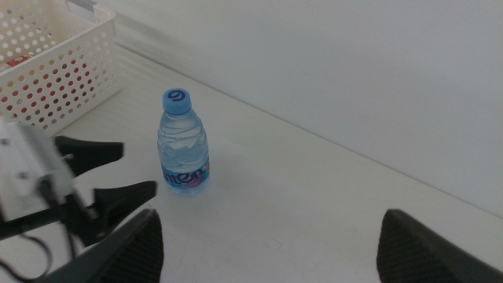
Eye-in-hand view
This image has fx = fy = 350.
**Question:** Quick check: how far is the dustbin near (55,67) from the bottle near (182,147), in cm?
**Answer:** About 24.1 centimetres

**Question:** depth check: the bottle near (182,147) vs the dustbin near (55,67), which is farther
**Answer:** The dustbin

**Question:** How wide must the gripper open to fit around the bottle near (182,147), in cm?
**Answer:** About 6.1 centimetres

